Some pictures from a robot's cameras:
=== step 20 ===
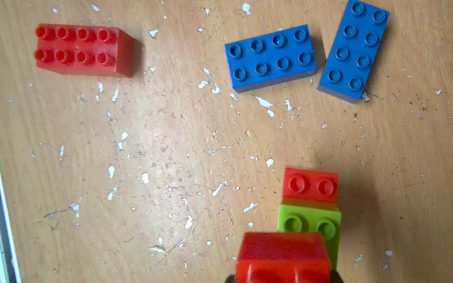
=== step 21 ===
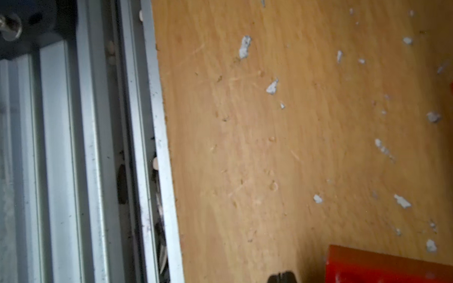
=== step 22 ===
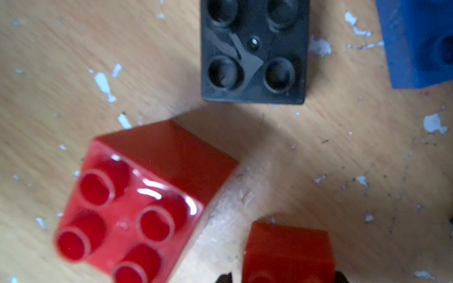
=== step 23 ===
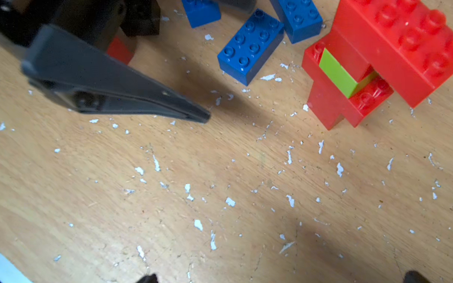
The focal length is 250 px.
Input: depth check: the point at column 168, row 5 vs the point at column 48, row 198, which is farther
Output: The point at column 168, row 5
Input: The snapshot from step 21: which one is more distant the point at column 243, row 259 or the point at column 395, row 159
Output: The point at column 243, row 259
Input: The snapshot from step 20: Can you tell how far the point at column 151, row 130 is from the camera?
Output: 8.8 inches
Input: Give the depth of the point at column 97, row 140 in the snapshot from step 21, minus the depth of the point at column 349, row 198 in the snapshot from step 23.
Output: -1.1 inches
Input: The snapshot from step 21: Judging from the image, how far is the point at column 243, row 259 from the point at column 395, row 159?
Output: 3.3 inches
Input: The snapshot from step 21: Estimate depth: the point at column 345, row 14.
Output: 4.4 inches
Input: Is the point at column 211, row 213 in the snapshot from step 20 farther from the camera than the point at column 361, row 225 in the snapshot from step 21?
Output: Yes
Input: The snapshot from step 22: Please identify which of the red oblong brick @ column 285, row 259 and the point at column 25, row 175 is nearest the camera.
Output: The red oblong brick @ column 285, row 259
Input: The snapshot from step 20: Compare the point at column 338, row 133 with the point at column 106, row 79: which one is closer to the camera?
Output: The point at column 338, row 133
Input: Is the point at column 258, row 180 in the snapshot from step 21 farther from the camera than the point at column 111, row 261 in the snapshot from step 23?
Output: No
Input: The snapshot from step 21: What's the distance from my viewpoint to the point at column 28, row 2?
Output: 7.2 inches
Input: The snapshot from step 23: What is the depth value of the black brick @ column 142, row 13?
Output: 9.9 inches
